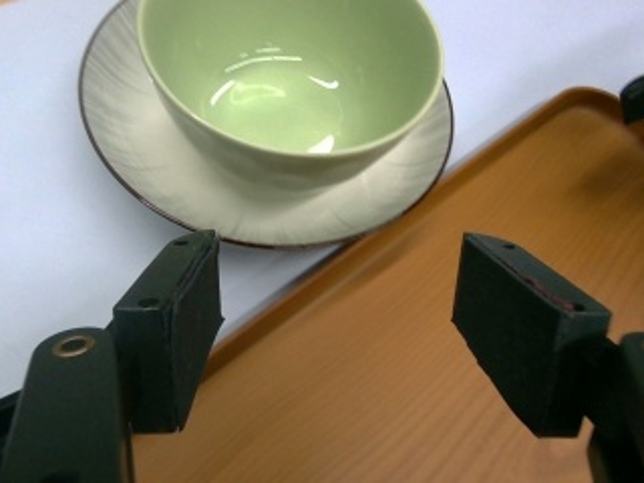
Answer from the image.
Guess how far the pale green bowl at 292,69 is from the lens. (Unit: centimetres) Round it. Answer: roughly 24 centimetres
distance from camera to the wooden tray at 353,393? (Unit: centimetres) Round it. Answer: roughly 19 centimetres
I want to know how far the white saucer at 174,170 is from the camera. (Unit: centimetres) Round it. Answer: roughly 21 centimetres
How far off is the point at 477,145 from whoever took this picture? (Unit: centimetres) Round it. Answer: roughly 26 centimetres
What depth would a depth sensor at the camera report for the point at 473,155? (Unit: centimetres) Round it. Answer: roughly 24 centimetres
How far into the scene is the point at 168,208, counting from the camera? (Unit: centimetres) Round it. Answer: roughly 19 centimetres
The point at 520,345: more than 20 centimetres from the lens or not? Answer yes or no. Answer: no
